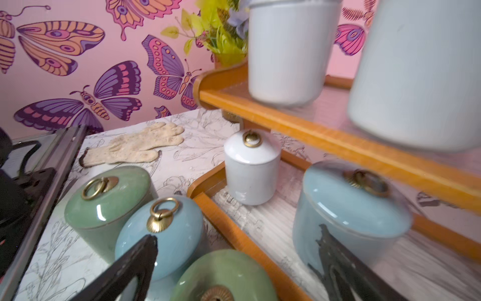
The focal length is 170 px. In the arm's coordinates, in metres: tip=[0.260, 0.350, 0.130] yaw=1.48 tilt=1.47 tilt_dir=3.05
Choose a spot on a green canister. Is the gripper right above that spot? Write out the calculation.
Green canister: at (226, 271)
Going straight down, the gripper lands at: (239, 281)
Gap right in the picture ~ -0.009 m
Gap up in the picture ~ 0.004 m
Picture right, in the arm's axes = (cos(yaw), sin(yaw)) = (cos(1.48), sin(1.48)) = (0.091, 0.996)
Picture up, in the arm's axes = (-sin(yaw), cos(yaw)) = (-0.996, 0.091)
Move = gap right * picture right + gap up * picture up = -0.009 * (0.091, 0.996) + 0.004 * (-0.996, 0.091) = (-0.005, -0.009) m
Target = tip + move = (0.260, 0.350) + (-0.005, -0.009) = (0.255, 0.341) m
Distance to move = sqrt((-0.005)**2 + (-0.009)**2) = 0.010 m
Lined up (within 0.02 m)? 0.010 < 0.02, so yes
